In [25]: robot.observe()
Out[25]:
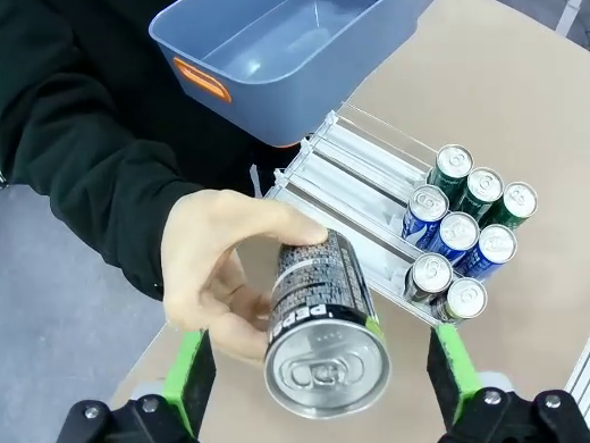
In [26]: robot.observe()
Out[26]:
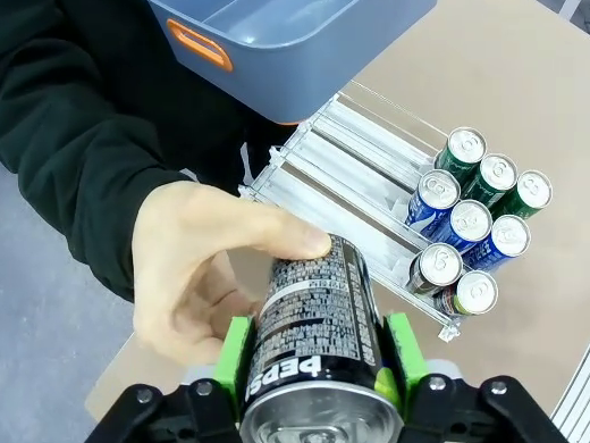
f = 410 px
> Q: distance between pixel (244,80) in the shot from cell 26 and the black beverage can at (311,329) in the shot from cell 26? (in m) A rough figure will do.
around 0.23 m
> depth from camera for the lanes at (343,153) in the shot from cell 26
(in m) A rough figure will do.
around 0.64 m
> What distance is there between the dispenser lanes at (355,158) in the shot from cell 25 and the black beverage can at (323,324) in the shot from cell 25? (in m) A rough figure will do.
around 0.57 m
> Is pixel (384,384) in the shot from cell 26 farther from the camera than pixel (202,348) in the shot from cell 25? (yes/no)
no
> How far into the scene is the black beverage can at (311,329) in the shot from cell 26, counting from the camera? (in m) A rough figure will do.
around 0.13 m
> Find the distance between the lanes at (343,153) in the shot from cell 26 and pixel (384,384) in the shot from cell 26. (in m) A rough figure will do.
around 0.55 m
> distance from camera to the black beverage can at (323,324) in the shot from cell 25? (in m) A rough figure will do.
around 0.15 m
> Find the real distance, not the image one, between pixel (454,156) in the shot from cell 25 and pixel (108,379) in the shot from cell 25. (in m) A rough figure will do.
around 1.58 m
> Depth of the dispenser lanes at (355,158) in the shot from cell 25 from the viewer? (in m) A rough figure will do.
around 0.69 m
